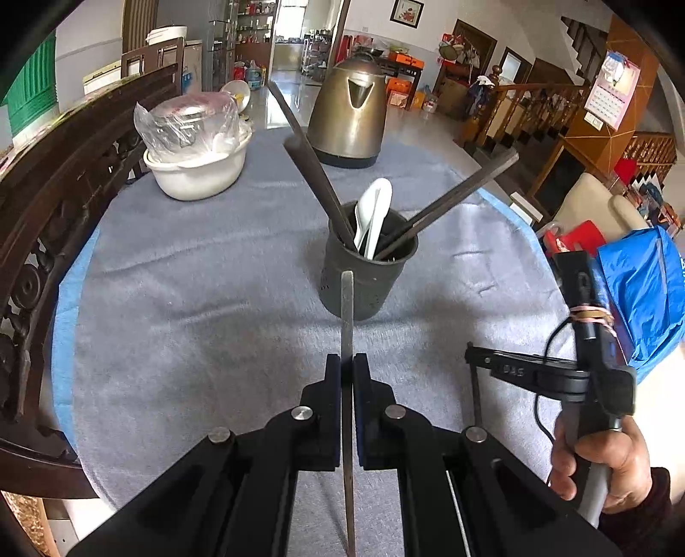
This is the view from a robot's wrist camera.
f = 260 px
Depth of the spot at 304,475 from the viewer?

18.4 centimetres

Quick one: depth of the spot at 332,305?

26.8 centimetres

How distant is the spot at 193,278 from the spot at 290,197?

19.6 centimetres

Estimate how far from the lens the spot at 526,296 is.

35.9 centimetres

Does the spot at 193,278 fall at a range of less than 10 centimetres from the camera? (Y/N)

N

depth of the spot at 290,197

38.2 centimetres

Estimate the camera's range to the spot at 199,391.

20.5 centimetres

